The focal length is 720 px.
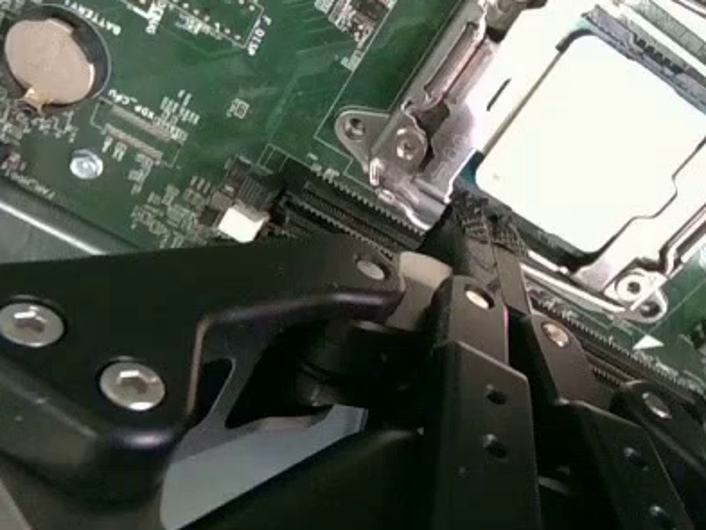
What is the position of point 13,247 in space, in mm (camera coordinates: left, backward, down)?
(83, -183, -4)

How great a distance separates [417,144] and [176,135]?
60 mm

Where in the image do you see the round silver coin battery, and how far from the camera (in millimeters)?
(47, 60), 168 millimeters

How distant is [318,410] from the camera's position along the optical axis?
0.109m

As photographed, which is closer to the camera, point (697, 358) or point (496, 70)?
point (496, 70)

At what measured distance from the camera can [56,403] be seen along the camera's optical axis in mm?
67

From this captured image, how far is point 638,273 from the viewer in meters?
0.177

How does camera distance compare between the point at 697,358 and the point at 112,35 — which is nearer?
the point at 112,35

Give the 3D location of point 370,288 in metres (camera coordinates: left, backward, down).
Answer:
(-0.003, -0.106, 0.004)

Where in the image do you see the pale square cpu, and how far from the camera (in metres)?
(599, 148), 0.159 metres

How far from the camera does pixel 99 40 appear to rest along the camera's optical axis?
0.170m

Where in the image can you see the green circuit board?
(212, 60)

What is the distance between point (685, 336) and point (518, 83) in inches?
3.61

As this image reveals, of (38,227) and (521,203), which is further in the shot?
(38,227)

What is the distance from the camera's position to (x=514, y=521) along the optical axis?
0.070 m

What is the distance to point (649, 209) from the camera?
0.167m

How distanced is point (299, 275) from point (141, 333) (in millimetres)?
28

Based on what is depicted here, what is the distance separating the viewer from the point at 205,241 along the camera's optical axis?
19.7 cm

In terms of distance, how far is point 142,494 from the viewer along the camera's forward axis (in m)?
0.072

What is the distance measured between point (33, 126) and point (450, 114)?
0.103 meters
